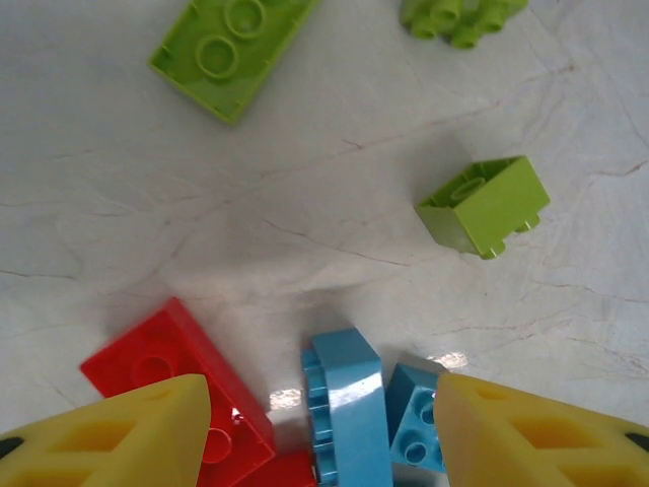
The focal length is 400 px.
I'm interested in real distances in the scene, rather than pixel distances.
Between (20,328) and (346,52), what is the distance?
6.05 inches

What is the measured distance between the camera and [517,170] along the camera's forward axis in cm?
13.0

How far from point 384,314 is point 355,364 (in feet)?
0.124

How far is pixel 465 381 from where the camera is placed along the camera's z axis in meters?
0.083

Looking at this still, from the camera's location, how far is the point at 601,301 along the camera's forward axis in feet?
0.588

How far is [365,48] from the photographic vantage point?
14.8cm

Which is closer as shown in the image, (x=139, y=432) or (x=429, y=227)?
(x=139, y=432)

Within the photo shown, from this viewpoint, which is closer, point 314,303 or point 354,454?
point 354,454

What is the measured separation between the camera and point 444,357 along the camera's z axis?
0.169 m

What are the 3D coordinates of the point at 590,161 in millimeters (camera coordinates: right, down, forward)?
(117, -36, 169)

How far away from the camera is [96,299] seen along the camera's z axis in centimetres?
14.3

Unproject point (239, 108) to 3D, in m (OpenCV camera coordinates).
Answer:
(-0.026, -0.045, 0.130)

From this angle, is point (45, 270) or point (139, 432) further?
point (45, 270)

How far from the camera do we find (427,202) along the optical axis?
158 millimetres

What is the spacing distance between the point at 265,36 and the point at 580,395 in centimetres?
20.4

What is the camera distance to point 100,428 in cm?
7.0

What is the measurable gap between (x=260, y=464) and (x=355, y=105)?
0.437ft

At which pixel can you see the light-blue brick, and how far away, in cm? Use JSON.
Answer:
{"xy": [350, 375], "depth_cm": 12.9}

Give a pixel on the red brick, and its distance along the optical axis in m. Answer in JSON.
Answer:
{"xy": [162, 365], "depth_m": 0.128}
